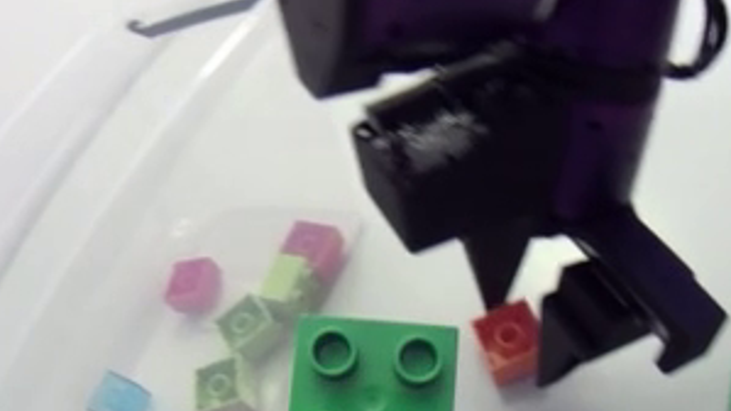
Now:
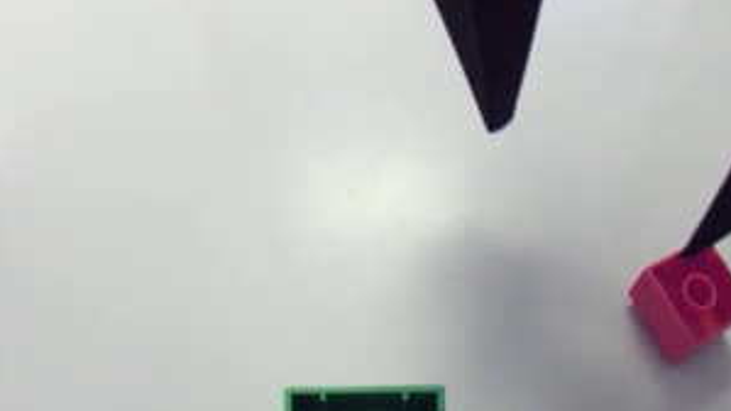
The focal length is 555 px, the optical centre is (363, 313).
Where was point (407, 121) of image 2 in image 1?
[702, 211]
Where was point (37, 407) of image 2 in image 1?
hidden
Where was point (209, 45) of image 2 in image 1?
hidden
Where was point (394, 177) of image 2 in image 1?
[700, 251]
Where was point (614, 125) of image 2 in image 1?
out of view
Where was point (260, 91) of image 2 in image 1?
hidden
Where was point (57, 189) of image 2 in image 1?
hidden
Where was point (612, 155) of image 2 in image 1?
out of view
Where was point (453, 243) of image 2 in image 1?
out of view
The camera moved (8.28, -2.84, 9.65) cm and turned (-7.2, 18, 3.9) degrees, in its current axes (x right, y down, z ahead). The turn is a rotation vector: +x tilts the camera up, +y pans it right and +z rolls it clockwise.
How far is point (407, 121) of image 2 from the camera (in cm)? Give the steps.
Match in image 1: (702, 211)
Lens distortion: too large to triangulate
Depth ≈ 22.7 cm
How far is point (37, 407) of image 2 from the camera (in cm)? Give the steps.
Match in image 1: hidden, so can't triangulate
Depth ≈ 19.1 cm
